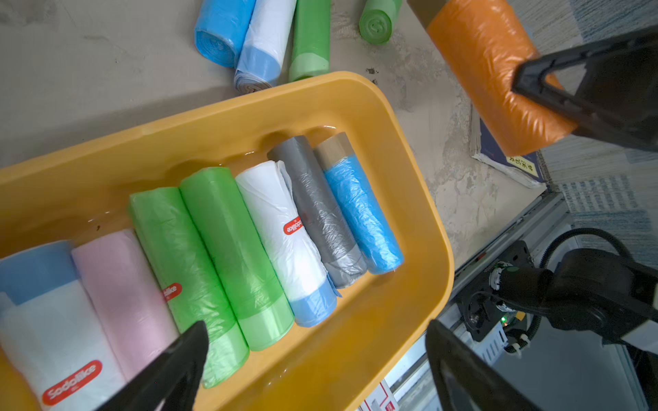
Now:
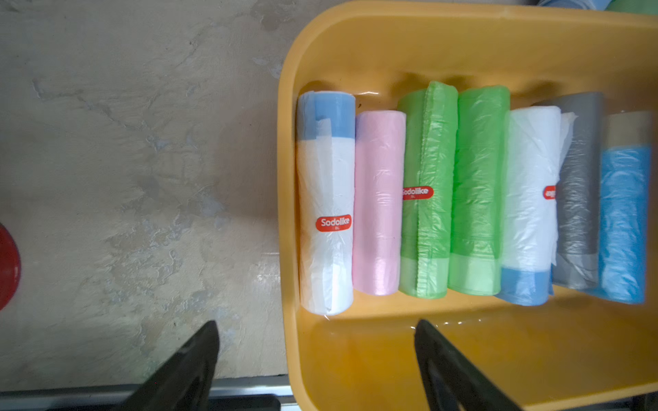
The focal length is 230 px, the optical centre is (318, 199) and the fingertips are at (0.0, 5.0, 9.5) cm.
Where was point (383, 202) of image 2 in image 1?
[141, 319]
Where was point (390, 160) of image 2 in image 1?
[129, 276]
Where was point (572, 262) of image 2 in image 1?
[340, 266]
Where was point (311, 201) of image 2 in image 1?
[27, 379]
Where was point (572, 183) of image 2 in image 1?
[316, 203]
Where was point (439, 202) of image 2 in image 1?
[202, 284]
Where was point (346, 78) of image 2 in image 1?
[60, 215]
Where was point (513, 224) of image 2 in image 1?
[278, 265]
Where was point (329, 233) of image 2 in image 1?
[64, 401]
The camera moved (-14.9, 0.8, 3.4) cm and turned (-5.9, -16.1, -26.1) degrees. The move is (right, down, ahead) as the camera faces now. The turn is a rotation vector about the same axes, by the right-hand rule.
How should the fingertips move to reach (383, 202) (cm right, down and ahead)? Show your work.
Same point in image 1: (141, 319)
Lens distortion: small
With the camera's turn undone = (141, 319) rotated by (5.9, 16.1, 26.1) degrees = (207, 215)
Disparity in x = 207 - 383 = -176 px
Pixels from centre = 207 - 318 = -111 px
Depth = (focal length * move right - pixels from centre * move ahead) / disparity = (230 * (-14.9) - (-111) * 3.4) / (-176) = (-3427 - (-377.4)) / (-176) = -3049.6 / (-176) = 17.3 cm
Right of the camera = (x - centre x) * depth / focal length = (383 - 318) * 17.3 / 230 = 4.9 cm
Down from the camera = (y - centre y) * depth / focal length = (202 - 199) * 17.3 / 230 = 0.2 cm
From the fingertips = (right, down, depth) - fingertips = (4.9, 0.2, 17.3) - (0.0, 5.0, 9.5) = (4.9, -4.8, 7.8) cm
Between the fingers? no
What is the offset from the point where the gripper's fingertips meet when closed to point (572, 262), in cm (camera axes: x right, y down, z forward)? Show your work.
Same point in image 1: (340, 266)
Lens distortion: small
With the camera's turn undone = (340, 266) rotated by (5.9, 16.1, 26.1) degrees = (377, 262)
Disparity in x = 377 - 572 = -195 px
Pixels from centre = 377 - 318 = 59 px
Depth = (focal length * move right - pixels from centre * move ahead) / disparity = (230 * (-14.9) - 59 * 3.4) / (-195) = (-3427 - 200.6) / (-195) = -3627.6 / (-195) = 18.6 cm
Right of the camera: about 20.6 cm
Down from the camera: about 4.8 cm
From the fingertips = (right, down, depth) - fingertips = (20.6, 4.8, 18.6) - (0.0, 5.0, 9.5) = (20.6, -0.2, 9.1) cm
Between the fingers? no
